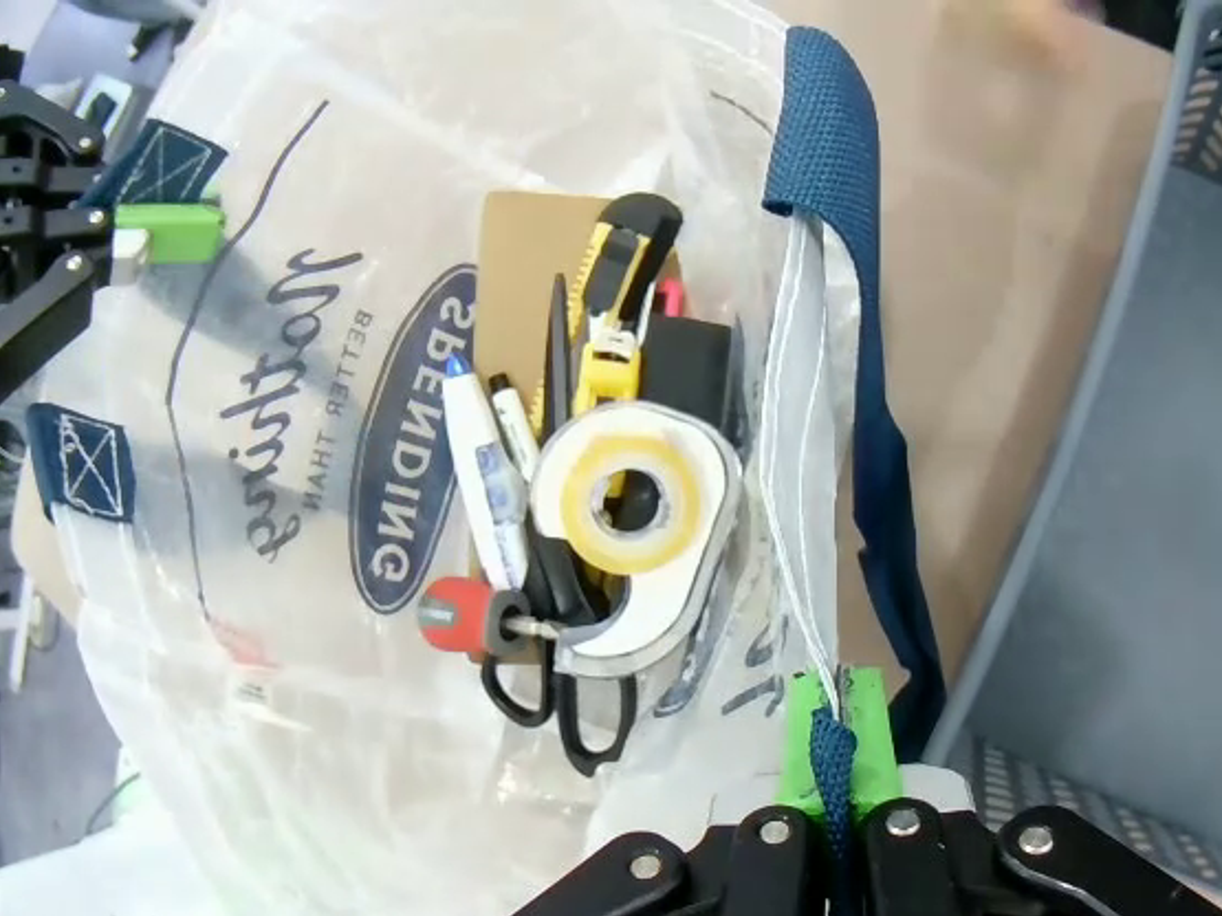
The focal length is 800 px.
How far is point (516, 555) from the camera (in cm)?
24.2
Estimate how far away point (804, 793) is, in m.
0.12
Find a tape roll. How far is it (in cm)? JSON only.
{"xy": [615, 551], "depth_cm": 21.9}
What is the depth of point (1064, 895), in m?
0.09
